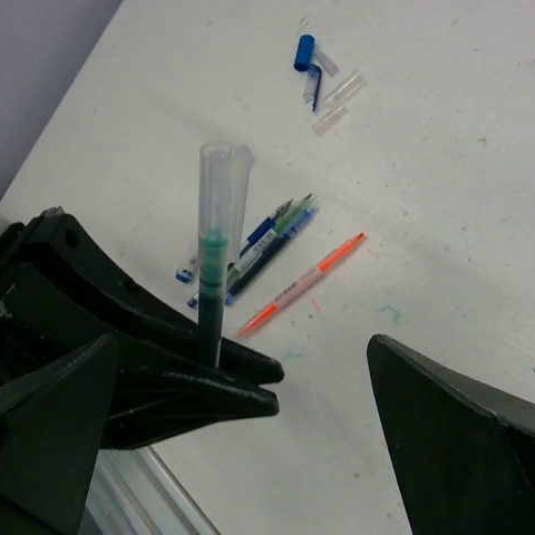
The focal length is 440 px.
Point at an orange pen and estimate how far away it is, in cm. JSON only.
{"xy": [319, 270], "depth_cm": 36.0}
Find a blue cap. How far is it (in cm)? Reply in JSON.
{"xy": [307, 44], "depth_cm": 41.3}
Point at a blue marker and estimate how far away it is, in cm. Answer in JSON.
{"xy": [307, 214], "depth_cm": 38.1}
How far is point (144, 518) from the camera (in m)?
0.390
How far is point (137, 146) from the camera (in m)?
0.512
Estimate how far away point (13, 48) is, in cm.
57.1
